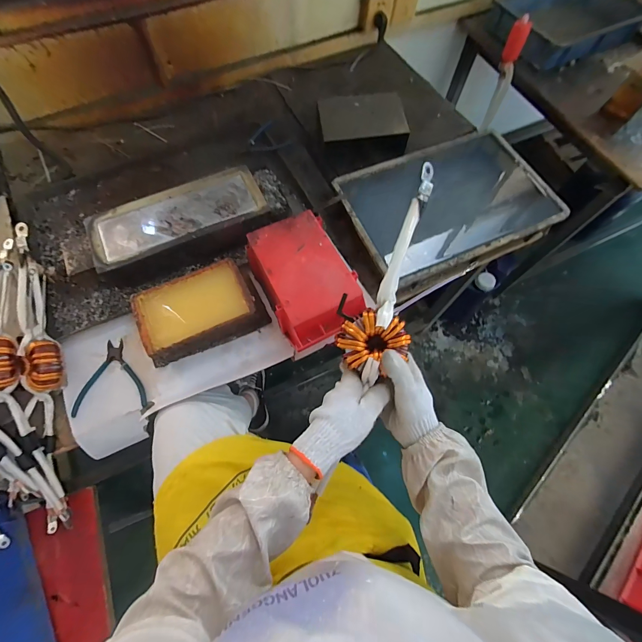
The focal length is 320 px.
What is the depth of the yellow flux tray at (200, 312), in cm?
61.2
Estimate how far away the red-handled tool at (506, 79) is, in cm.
100.7
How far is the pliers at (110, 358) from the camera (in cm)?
59.1
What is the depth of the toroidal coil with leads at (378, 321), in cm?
42.9
